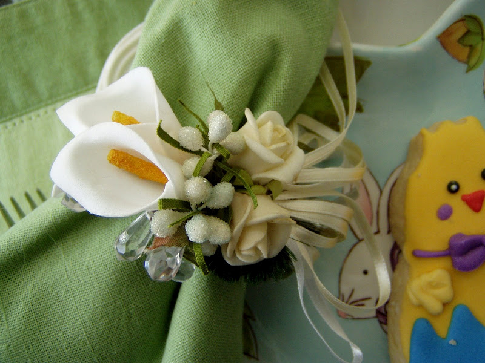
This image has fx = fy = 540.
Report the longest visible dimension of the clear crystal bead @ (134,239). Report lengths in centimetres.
1.4 cm
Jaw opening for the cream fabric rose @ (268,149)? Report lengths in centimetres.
2.1 cm
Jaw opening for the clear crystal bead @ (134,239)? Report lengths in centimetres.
0.7 cm
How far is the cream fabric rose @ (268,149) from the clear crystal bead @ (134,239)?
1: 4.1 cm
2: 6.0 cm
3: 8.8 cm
1
